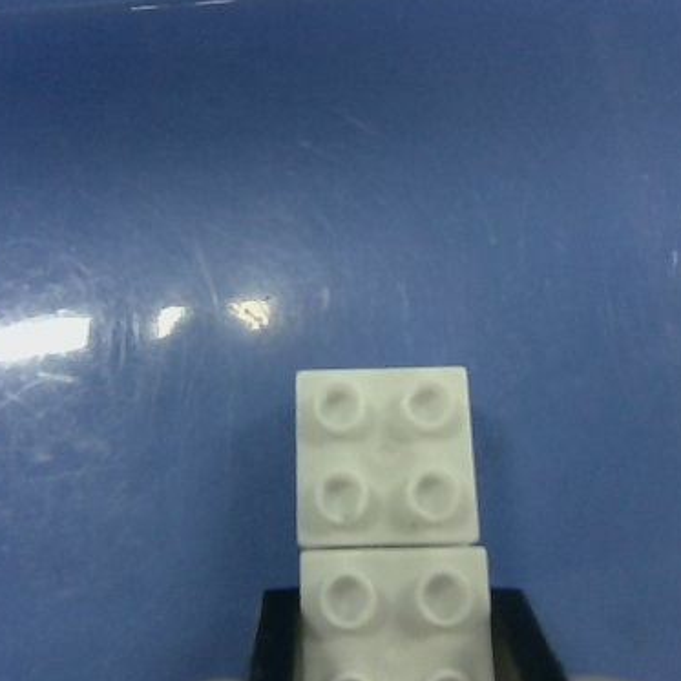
Along the tool axis, the blue tray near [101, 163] sits beyond the tool tip by 48 mm.
Getting the fingertips onto the block near [386, 440] requires moving 2 mm to the left, 39 mm up and 0 mm back.
To line the gripper up with the blue tray, it should move 65 mm to the left and 93 mm up.
